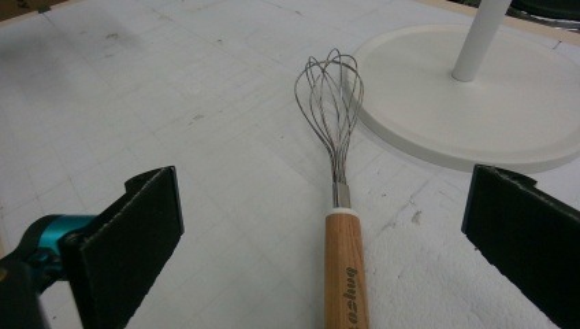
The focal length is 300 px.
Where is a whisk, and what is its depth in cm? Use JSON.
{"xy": [328, 89], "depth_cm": 28.5}
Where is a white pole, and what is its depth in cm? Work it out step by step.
Pixel: (486, 18)
Opposite edges: (469, 33), (490, 43)
Size in the image = √((490 − 469)² + (43 − 33)²) = 23 px
Physical size ≈ 1.8 cm
Distance from the camera = focal length × physical size ÷ size in the image = 300 × 1.8 ÷ 23 = 23.5 cm
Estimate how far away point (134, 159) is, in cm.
24.2
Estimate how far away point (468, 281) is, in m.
0.160
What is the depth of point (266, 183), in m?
0.216
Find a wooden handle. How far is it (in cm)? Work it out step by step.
Pixel: (345, 283)
Opposite edges: (326, 271), (364, 271)
Size in the image = 364 − 326 = 38 px
Physical size ≈ 1.9 cm
Distance from the camera = focal length × physical size ÷ size in the image = 300 × 1.9 ÷ 38 = 15.0 cm
